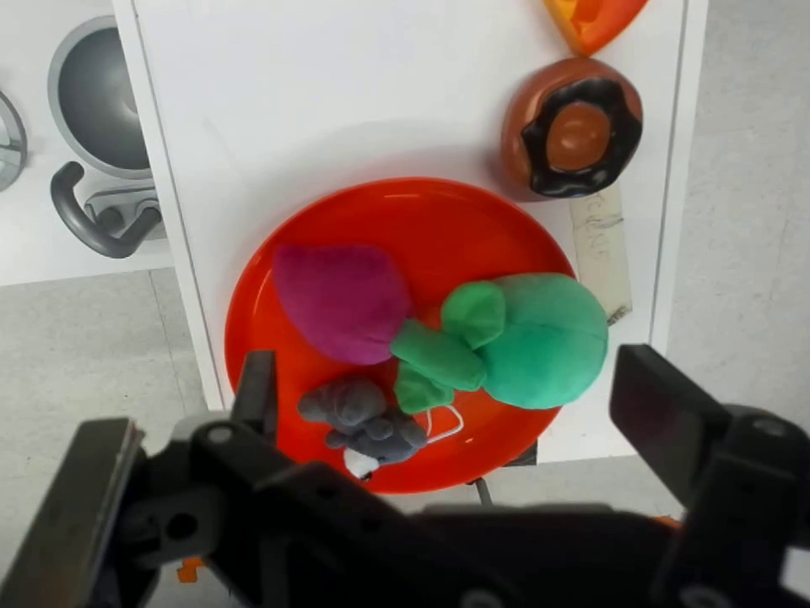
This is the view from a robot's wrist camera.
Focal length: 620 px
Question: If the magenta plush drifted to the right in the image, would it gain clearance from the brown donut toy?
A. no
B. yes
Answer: A

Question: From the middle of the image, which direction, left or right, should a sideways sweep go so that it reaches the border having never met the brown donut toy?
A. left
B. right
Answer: A

